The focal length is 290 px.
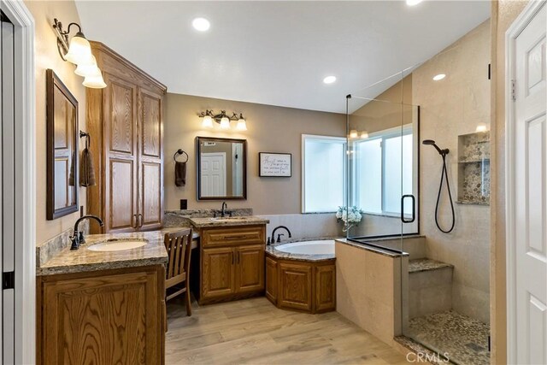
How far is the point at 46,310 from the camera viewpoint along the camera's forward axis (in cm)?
146

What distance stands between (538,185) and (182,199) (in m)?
3.32

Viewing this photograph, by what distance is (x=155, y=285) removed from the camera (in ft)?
5.47

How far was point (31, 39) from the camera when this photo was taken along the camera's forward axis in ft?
4.32

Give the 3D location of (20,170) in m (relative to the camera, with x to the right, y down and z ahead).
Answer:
(-1.12, -0.05, 1.28)

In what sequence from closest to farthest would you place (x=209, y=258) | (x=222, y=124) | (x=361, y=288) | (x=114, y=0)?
(x=114, y=0), (x=361, y=288), (x=209, y=258), (x=222, y=124)

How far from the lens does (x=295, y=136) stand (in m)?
4.23

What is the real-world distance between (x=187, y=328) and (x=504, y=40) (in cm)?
308

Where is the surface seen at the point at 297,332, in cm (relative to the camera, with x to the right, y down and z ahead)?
(21, 134, 258)

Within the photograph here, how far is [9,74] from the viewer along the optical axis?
125 cm

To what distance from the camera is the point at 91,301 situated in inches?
60.5

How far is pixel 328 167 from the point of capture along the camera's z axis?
4.53m

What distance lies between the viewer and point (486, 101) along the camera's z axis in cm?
278

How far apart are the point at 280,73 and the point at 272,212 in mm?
1834

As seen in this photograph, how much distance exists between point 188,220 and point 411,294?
2531 millimetres

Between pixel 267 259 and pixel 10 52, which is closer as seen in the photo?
pixel 10 52

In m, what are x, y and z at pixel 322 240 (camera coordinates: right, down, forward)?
(0.68, 0.81, 4.04)

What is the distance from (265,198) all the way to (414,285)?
6.86 feet

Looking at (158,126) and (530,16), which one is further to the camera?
(158,126)

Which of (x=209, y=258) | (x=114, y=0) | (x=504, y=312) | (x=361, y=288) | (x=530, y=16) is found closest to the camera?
(x=530, y=16)

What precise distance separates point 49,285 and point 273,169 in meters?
2.94

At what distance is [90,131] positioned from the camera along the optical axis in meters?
2.66

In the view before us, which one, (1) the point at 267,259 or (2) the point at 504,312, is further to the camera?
(1) the point at 267,259
